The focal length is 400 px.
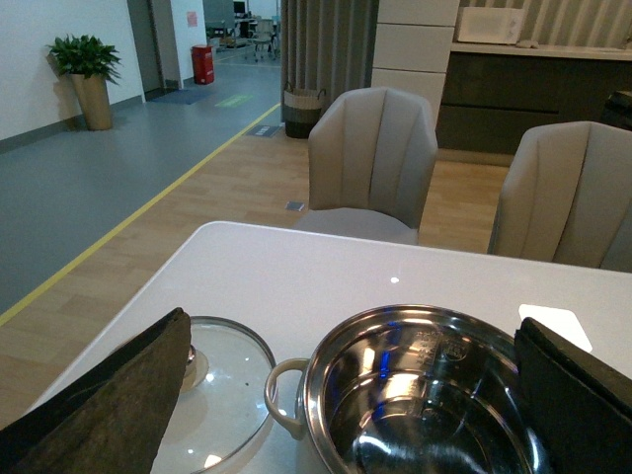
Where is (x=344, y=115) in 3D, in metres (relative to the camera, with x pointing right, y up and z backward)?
(0.111, 0.482, -1.486)

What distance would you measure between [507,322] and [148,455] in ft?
2.164

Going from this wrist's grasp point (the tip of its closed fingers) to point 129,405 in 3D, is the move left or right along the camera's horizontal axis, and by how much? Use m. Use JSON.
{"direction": "left", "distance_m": 0.043}

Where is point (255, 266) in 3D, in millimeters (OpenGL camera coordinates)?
(-113, -44, -750)

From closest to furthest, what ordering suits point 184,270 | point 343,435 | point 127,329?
point 343,435
point 127,329
point 184,270

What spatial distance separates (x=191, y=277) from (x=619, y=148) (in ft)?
3.758

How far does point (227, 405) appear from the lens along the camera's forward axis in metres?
0.469

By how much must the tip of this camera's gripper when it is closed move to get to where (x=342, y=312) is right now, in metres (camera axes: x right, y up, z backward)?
(0.036, -0.092, -0.543)

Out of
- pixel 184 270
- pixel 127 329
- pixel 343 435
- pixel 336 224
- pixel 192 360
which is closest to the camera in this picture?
pixel 343 435

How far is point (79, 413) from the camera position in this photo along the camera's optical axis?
0.209 ft

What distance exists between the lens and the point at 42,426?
0.061 meters

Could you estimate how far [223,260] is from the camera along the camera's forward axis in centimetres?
76.3

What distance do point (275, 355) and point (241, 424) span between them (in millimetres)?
124

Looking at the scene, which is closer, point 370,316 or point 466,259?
point 370,316

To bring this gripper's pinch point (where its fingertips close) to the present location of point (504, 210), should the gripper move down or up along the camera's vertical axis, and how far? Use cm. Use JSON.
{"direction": "up", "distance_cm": 11.1}

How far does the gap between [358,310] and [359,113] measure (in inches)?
40.53

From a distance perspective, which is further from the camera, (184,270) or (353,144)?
(353,144)

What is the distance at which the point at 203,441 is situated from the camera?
43.0cm

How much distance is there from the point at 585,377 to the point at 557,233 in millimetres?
1282

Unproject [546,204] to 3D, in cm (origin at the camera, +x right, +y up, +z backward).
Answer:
(66.9, 11.0, -112.9)

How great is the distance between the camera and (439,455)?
391 mm

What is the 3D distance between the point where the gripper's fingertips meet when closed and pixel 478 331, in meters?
0.355

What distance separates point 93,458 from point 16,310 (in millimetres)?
2145

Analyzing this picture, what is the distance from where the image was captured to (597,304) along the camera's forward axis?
68.2 centimetres

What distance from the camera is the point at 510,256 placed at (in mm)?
1168

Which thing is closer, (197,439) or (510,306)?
(197,439)

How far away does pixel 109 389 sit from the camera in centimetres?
6.9
